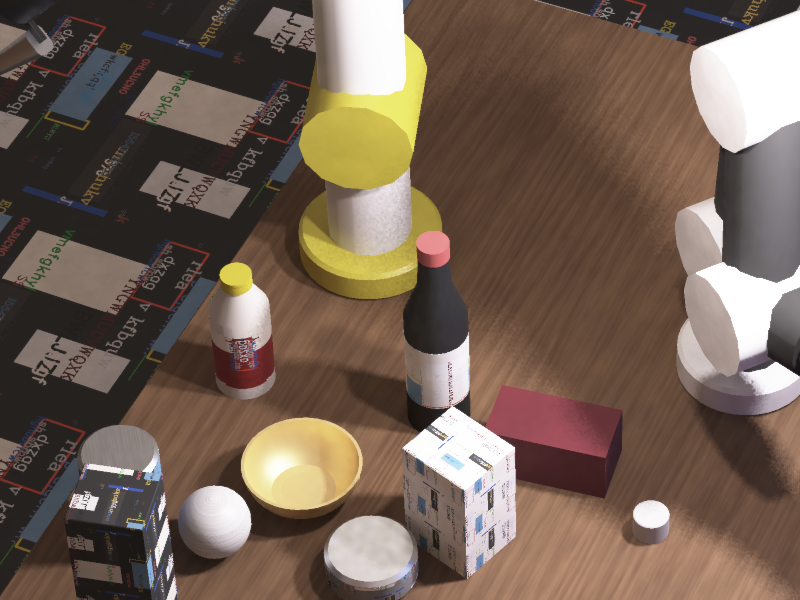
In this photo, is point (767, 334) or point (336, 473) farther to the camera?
point (336, 473)

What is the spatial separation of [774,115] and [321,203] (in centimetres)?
61.0

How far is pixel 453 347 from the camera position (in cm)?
312.5

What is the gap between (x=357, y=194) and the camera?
10.724ft

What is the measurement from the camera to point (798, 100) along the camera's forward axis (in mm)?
2928

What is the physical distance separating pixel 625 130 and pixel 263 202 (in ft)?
3.850

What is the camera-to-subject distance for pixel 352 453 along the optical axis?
315.7 cm

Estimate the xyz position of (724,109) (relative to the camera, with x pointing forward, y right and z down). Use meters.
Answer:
(2.946, 0.281, -0.165)

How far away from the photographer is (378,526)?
10.133ft

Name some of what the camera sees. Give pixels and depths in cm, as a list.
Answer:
- cylinder (650, 522): 309.6 cm
- can (371, 559): 306.2 cm

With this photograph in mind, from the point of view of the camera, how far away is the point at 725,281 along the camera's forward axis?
2975mm

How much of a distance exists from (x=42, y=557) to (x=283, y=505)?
0.227 m

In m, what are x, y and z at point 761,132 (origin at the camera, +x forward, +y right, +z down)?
(2.931, 0.312, -0.145)

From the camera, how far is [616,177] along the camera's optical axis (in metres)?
3.442

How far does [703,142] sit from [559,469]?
1.604 ft

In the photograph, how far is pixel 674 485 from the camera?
3.157 metres

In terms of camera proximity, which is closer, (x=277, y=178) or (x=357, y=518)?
(x=357, y=518)
